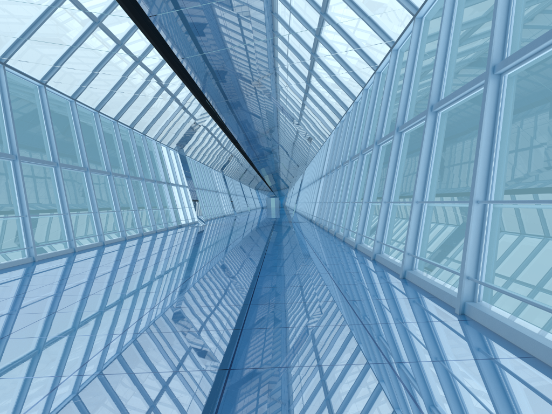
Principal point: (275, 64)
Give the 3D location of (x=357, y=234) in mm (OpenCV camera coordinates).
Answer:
(1747, 3648, 9825)

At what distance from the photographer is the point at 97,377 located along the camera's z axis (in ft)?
9.32

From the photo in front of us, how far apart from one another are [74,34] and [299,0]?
3.80 m

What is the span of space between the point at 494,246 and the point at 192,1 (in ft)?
91.8

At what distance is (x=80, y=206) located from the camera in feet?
99.2

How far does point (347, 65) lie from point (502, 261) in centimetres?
2334

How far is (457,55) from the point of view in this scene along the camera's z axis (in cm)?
3378

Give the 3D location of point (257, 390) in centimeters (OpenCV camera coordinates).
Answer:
(-10, 182, 255)

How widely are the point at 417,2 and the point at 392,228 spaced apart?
536 inches

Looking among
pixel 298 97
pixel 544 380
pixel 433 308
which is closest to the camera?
pixel 544 380

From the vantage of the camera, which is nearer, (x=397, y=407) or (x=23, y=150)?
(x=397, y=407)

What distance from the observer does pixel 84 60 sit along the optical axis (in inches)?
367

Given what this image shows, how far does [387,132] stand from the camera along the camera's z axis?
23079mm

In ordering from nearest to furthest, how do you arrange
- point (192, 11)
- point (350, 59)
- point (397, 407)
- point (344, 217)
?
point (397, 407)
point (192, 11)
point (350, 59)
point (344, 217)

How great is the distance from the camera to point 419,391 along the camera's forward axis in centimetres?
245

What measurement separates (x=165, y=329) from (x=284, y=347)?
1197 millimetres

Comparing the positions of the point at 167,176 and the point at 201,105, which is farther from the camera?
the point at 167,176

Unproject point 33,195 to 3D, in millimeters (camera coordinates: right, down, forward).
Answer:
(-16845, 9119, 31728)

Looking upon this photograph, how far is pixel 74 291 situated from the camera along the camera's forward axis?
593 cm

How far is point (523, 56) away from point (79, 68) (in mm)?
8926

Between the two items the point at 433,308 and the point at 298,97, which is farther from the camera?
the point at 298,97

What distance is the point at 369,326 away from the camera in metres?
3.73

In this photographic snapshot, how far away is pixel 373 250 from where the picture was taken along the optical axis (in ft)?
25.9
